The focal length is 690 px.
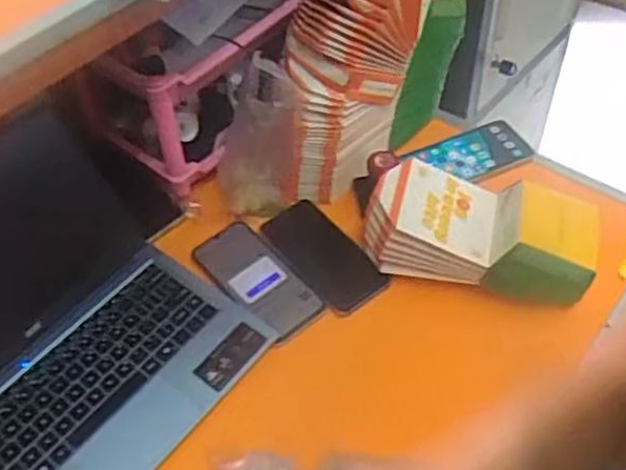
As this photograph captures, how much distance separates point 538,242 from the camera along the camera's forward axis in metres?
0.779

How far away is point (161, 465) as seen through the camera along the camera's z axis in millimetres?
677

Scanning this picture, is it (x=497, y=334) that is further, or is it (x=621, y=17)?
(x=621, y=17)

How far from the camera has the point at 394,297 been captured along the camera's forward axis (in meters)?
0.783

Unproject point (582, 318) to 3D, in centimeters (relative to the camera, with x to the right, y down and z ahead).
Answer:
(32.1, 9.9, 83.6)

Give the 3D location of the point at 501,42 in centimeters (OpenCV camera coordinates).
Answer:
(27.6, -28.2, 101.4)

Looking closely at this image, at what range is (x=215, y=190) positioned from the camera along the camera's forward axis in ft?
2.865

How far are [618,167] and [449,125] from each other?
4.531 feet

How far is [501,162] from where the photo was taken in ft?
2.927

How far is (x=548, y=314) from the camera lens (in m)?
0.826

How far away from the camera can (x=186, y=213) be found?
2.801ft

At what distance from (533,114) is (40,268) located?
0.969 m

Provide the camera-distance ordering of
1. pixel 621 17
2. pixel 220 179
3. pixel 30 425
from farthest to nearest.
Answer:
pixel 621 17 > pixel 220 179 > pixel 30 425

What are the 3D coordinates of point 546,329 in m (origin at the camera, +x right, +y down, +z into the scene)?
(0.278, 0.112, 0.835)

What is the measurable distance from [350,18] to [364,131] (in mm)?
149

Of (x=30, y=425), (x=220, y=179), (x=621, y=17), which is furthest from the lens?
(x=621, y=17)

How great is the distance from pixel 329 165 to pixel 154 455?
0.375 metres

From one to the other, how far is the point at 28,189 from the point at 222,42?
10.87 inches

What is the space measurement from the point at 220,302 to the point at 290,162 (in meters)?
0.184

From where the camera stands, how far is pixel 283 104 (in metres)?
0.771

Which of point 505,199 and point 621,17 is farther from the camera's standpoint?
point 621,17

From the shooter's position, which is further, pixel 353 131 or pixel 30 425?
pixel 353 131

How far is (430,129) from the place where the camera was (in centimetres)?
95.9
